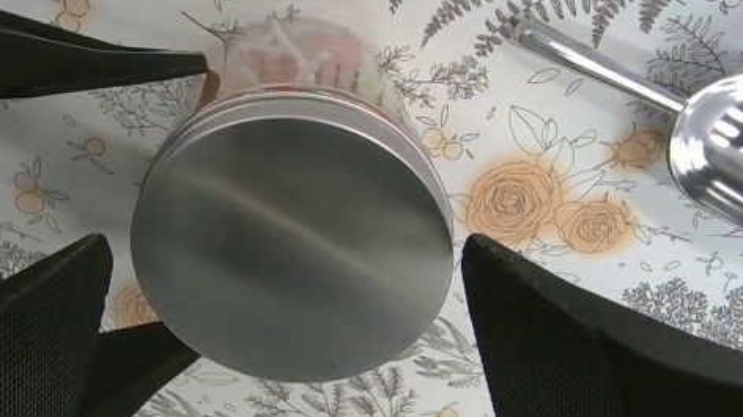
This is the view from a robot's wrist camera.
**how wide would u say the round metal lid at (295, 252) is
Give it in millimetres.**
About 82 mm

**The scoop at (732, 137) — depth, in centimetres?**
About 22.7 cm

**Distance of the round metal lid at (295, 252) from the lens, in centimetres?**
About 15.6 cm

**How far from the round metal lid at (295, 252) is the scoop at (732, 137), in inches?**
About 7.1 in

